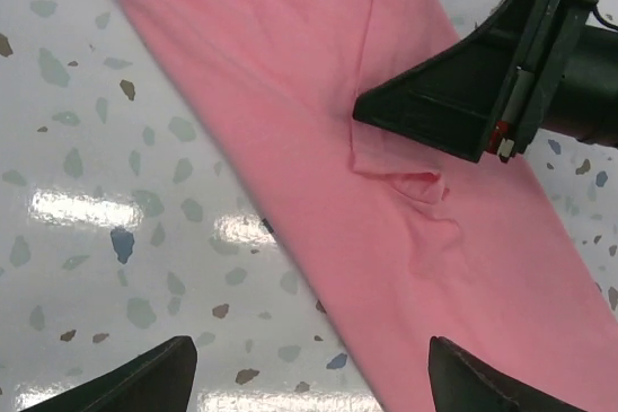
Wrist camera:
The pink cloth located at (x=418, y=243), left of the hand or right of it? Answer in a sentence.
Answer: With respect to the fingers, the pink cloth located at (x=418, y=243) is located on the right.
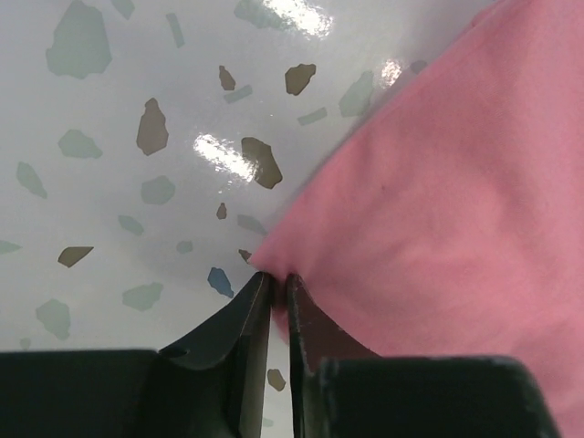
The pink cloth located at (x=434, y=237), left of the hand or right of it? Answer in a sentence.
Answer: With respect to the fingers, the pink cloth located at (x=434, y=237) is located on the right.
